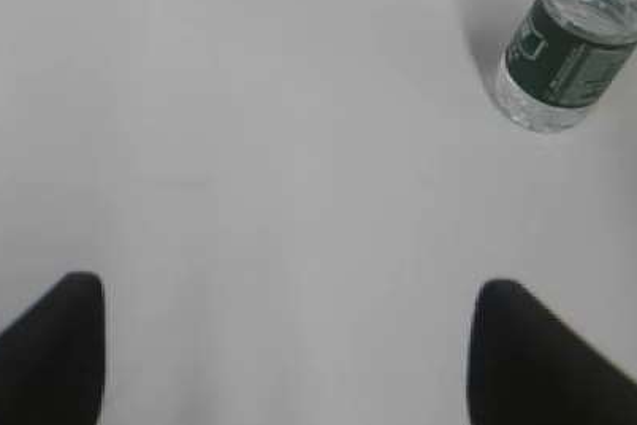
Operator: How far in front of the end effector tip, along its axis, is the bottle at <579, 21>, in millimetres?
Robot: 262 mm
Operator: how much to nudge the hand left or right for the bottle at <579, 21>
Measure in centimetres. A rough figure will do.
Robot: 14 cm right
